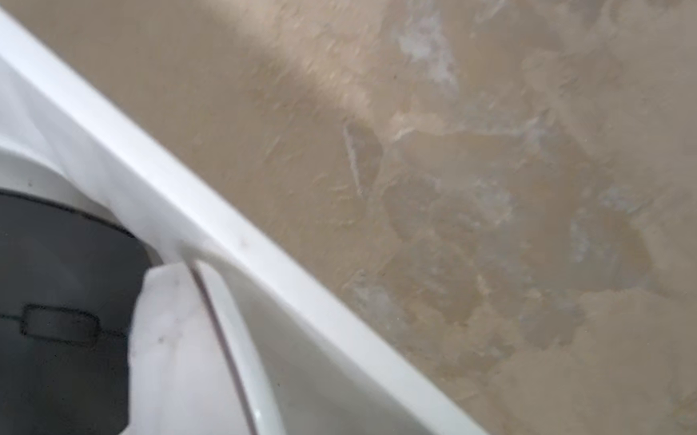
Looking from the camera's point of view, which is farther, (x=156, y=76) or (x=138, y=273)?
(x=156, y=76)

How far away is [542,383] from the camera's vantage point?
0.17 meters

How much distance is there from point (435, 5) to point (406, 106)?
0.099ft

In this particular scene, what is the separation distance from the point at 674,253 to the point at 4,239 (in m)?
0.19

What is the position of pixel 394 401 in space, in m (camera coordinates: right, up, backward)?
(0.007, -0.028, -0.088)

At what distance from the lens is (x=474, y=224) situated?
173mm

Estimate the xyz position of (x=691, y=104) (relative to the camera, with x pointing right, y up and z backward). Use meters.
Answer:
(0.101, 0.029, -0.199)

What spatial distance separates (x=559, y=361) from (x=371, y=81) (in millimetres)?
95

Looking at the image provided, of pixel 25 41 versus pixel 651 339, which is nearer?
pixel 25 41

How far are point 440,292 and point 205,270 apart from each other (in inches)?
3.51

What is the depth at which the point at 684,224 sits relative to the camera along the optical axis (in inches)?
7.54

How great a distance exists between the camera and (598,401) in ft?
0.57

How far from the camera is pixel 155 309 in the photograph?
3.64 inches

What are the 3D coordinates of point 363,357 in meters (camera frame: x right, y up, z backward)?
(0.002, -0.021, -0.088)

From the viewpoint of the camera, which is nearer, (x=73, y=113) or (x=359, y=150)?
(x=73, y=113)

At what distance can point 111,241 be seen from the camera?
12.4cm

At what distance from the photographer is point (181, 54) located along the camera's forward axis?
158 mm

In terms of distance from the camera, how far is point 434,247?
0.554 feet

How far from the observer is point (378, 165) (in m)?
0.17

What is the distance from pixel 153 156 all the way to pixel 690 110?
17.5 cm

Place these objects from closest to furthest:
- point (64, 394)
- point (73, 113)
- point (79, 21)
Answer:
point (73, 113) < point (64, 394) < point (79, 21)

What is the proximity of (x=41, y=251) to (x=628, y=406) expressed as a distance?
6.76 inches

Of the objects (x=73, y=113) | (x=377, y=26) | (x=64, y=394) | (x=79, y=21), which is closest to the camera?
(x=73, y=113)
